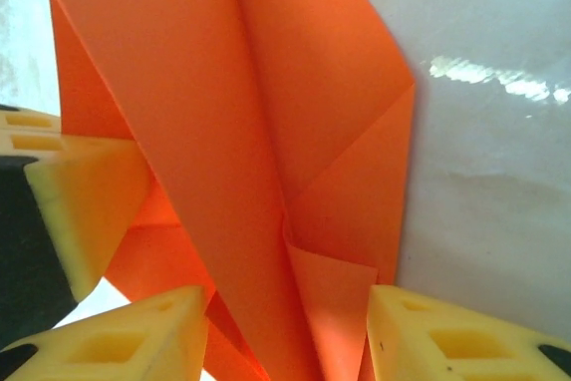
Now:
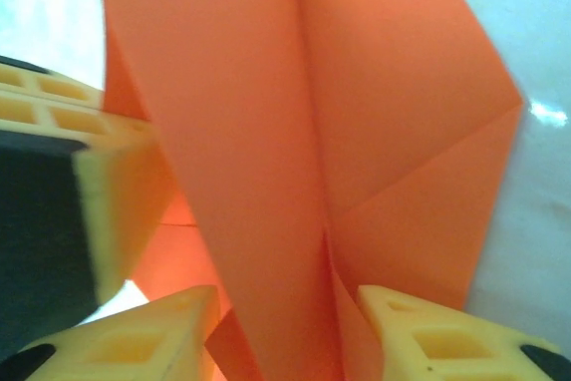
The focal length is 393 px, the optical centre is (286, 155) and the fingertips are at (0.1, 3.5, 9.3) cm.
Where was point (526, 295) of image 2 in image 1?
[443, 256]
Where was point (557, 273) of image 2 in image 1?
[463, 233]
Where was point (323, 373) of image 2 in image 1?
[293, 342]
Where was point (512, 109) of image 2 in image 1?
[407, 90]
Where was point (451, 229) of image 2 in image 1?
[376, 207]
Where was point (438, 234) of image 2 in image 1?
[367, 213]
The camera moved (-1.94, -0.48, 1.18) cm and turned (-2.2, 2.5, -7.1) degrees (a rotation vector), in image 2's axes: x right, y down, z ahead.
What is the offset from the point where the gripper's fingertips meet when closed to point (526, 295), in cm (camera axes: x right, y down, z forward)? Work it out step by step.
Match in image 1: (443, 256)
Lens distortion: small
Corrected for the turn = (443, 256) rotated by (2.2, -2.5, 7.1) degrees = (410, 256)
Parallax in x = 410 − 526 = -116 px
Pixels from centre = 410 − 286 = 124 px
Depth = (focal length × move right − pixels from centre × move ahead) ÷ parallax = (393 × (-1.94) − 124 × 1.18) ÷ (-116) = (-762.42 − 146.32) ÷ (-116) = -908.74 ÷ (-116) = 7.8 cm
Right of the camera = (x − centre x) × depth ÷ focal length = (526 − 286) × 7.8 ÷ 393 = 4.8 cm
Down from the camera = (y − centre y) × depth ÷ focal length = (295 − 155) × 7.8 ÷ 393 = 2.8 cm
Offset = (right, down, depth) − fingertips = (4.8, 2.8, 7.8) − (0.1, 3.5, 9.3) = (4.7, -0.7, -1.5) cm
Between the fingers? maybe
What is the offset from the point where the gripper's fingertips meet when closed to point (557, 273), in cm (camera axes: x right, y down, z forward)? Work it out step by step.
Match in image 1: (463, 233)
Lens distortion: small
Corrected for the turn = (463, 233) rotated by (2.2, -2.5, 7.1) degrees = (432, 236)
Parallax in x = 432 − 557 = -125 px
Pixels from centre = 432 − 286 = 146 px
Depth = (focal length × move right − pixels from centre × move ahead) ÷ parallax = (393 × (-1.94) − 146 × 1.18) ÷ (-125) = (-762.42 − 172.28) ÷ (-125) = -934.7 ÷ (-125) = 7.5 cm
Right of the camera = (x − centre x) × depth ÷ focal length = (557 − 286) × 7.5 ÷ 393 = 5.2 cm
Down from the camera = (y − centre y) × depth ÷ focal length = (273 − 155) × 7.5 ÷ 393 = 2.3 cm
Offset = (right, down, depth) − fingertips = (5.2, 2.3, 7.5) − (0.1, 3.5, 9.3) = (5.1, -1.2, -1.8) cm
Between the fingers? no
